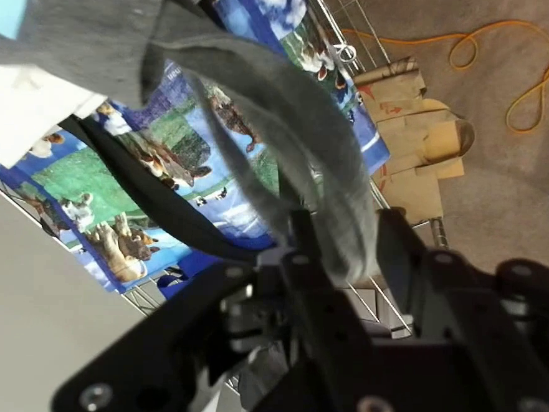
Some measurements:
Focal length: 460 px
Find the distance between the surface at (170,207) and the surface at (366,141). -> Approx. 21.9 cm.
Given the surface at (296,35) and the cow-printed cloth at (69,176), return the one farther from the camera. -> The cow-printed cloth at (69,176).
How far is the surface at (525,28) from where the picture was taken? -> Approx. 136.8 cm.
